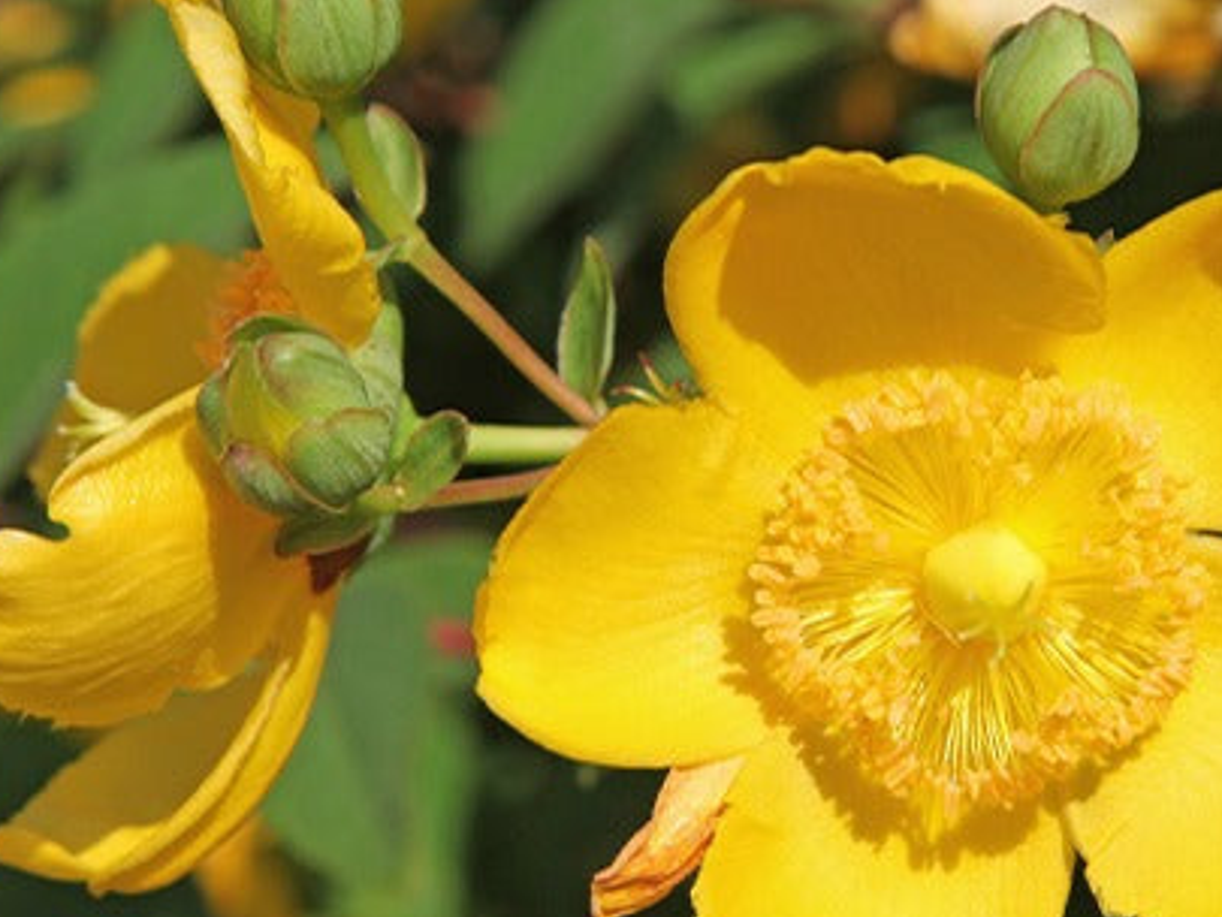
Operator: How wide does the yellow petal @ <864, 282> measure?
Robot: 1 in
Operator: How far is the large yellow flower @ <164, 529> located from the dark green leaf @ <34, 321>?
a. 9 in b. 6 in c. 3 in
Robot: c
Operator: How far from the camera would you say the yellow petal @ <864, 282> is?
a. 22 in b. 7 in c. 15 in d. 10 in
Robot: d
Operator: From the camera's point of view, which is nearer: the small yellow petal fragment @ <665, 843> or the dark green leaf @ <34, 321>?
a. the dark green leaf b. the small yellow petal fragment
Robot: b
